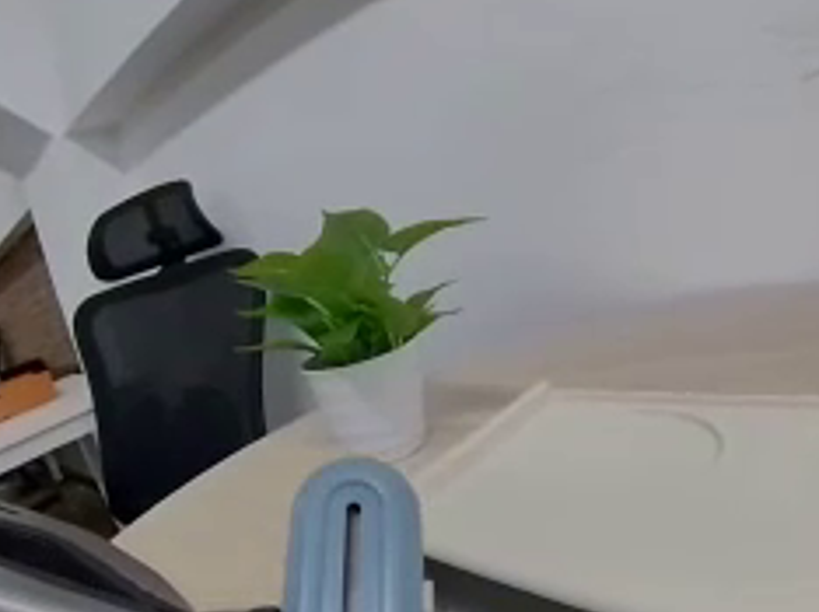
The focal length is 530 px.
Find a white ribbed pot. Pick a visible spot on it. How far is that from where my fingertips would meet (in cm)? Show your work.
Where the fingertips would meet: pixel (325, 597), depth ≈ 10.7 cm
White ribbed pot: pixel (369, 403), depth ≈ 43.4 cm
Ahead = object depth − fingertip depth = 43.4 − 10.7 = 32.7 cm
Right of the fingertips ≈ 1.6 cm
Down from the fingertips ≈ -0.8 cm
Distance = √(ahead² + right² + down²) = √(32.7² + 1.6² + (-0.8)²) = 32.7 cm
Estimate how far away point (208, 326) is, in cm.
113.0
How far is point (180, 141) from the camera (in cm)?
127.7
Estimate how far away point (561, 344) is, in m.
0.650
